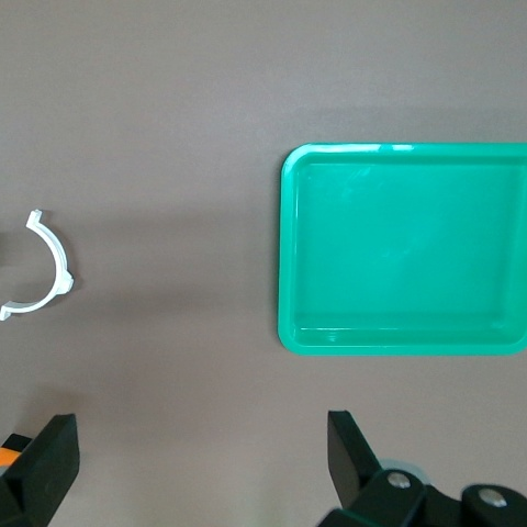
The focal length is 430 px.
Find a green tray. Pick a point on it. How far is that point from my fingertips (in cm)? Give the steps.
Where the fingertips would meet: at (203, 419), depth ≈ 16.4 cm
Green tray: at (417, 246), depth ≈ 54.1 cm
Forward = object depth - fingertip depth = 54.1 - 16.4 = 37.7 cm
Right of the fingertips ≈ 25.0 cm
Down from the fingertips ≈ -8.4 cm
Total distance = sqrt(forward^2 + right^2 + down^2) = sqrt(37.7^2 + 25.0^2 + (-8.4)^2) = 46.0 cm
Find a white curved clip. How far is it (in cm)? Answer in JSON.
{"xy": [64, 279], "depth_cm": 53.5}
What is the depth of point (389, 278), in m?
0.551
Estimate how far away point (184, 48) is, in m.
0.489
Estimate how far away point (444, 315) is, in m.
0.562
